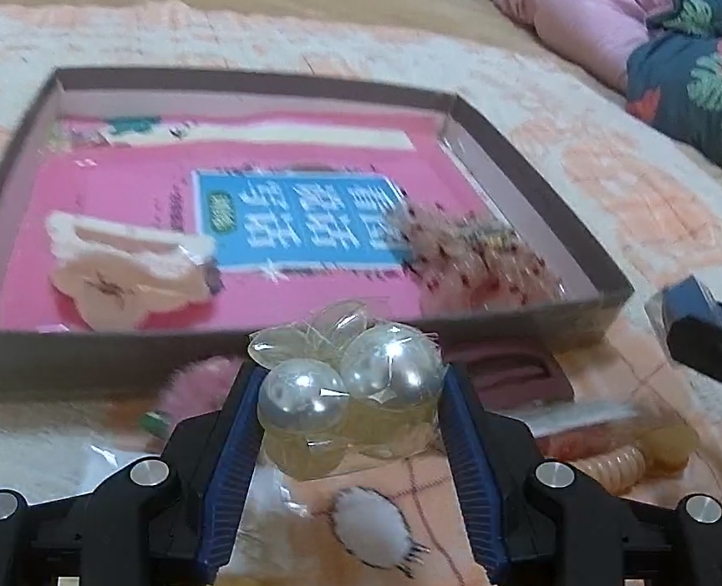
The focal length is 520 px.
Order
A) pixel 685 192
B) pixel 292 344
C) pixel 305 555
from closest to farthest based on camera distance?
pixel 292 344, pixel 305 555, pixel 685 192

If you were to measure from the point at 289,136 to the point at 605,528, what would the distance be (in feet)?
1.043

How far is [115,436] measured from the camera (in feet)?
0.519

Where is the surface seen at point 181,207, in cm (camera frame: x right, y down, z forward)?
(-9.3, -4.4, 25.3)

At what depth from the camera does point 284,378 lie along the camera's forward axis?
107 millimetres

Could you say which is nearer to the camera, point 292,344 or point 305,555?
point 292,344

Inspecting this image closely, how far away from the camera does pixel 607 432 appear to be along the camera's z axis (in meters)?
0.186

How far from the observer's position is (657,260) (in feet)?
1.112

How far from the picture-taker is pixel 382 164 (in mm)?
340

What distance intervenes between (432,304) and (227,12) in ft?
1.554

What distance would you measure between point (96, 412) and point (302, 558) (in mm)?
86

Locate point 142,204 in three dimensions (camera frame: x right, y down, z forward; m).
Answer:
(-0.113, -0.044, 0.248)

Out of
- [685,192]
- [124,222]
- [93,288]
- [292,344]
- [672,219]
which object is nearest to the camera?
[292,344]

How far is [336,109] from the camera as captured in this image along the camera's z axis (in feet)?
1.172

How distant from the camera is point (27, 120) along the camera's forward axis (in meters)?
0.224

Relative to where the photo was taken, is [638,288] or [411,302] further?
[638,288]

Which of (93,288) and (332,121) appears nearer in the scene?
(93,288)

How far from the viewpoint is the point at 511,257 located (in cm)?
24.6

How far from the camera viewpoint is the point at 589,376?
24.0 centimetres

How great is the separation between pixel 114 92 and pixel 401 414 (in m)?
0.296

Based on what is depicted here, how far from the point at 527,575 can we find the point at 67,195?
0.267m

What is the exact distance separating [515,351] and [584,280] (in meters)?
0.090

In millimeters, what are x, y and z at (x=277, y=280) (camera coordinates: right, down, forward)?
(-38, -6, 234)
